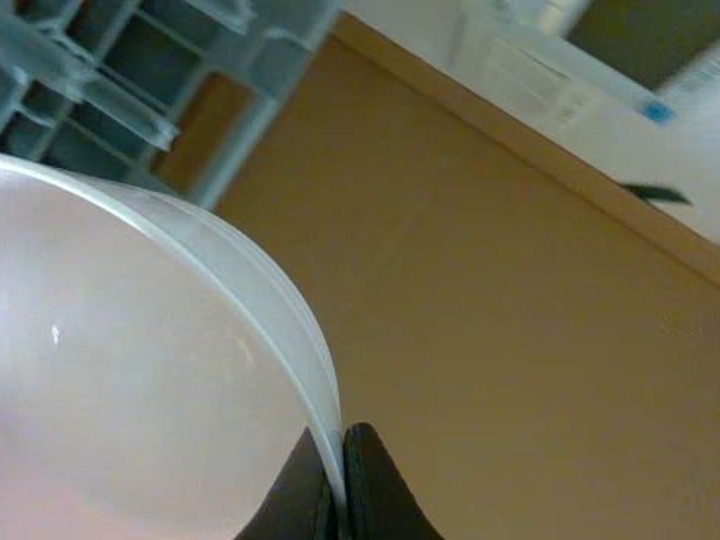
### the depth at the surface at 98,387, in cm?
13.4 centimeters or so.

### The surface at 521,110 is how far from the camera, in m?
About 0.344 meters from the camera.

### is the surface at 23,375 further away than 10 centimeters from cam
Yes

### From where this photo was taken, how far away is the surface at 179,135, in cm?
It's about 23.4 centimeters away.

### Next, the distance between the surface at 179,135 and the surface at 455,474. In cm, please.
Just about 31.2 centimeters.

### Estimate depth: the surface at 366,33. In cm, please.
Estimated at 37.7 centimeters.

